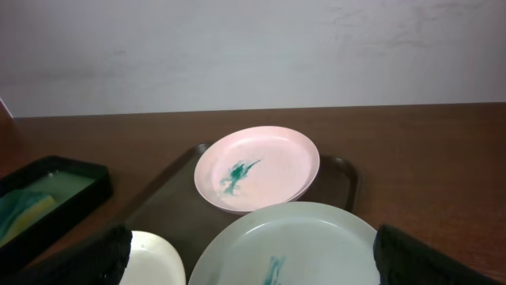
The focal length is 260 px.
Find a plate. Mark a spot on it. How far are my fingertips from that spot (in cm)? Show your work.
Where the fingertips would meet: pixel (250, 235), depth ≈ 9.5 cm
Plate: pixel (257, 167), depth ≈ 41.9 cm
Ahead = object depth - fingertip depth = 41.9 - 9.5 = 32.4 cm
Right of the fingertips ≈ 1.1 cm
Down from the fingertips ≈ 0.7 cm
Distance = √(ahead² + right² + down²) = √(32.4² + 1.1² + 0.7²) = 32.4 cm
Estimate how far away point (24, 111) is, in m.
0.848
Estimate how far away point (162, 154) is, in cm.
50.9
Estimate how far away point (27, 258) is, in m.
0.308
